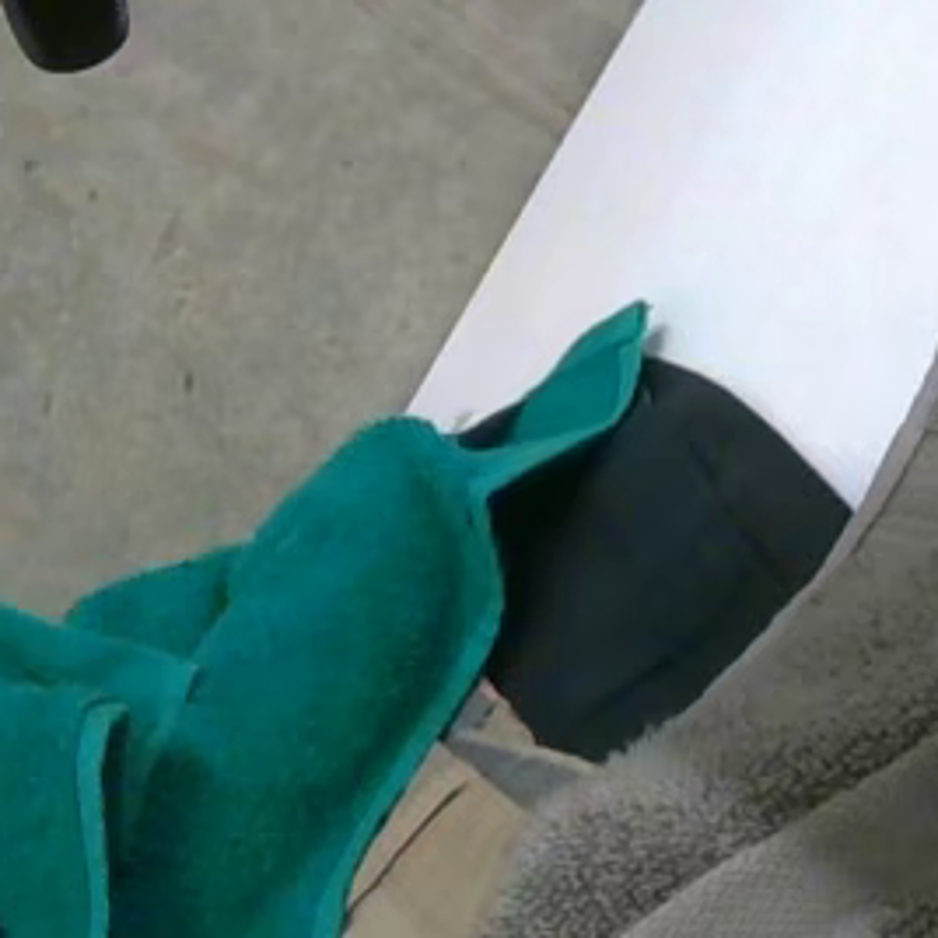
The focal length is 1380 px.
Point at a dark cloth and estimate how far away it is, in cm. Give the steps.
Location: (656, 547)
Edges: (506, 690), (768, 428)
Span in pixels = √((768 - 506)² + (690 - 428)²) = 371 px
Real span ≈ 10.8 cm
Depth = focal length · real span / span in pixels = 1380 · 10.8 / 371 = 40.2 cm
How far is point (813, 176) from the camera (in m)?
0.427
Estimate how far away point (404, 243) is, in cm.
68.1
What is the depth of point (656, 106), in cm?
59.1
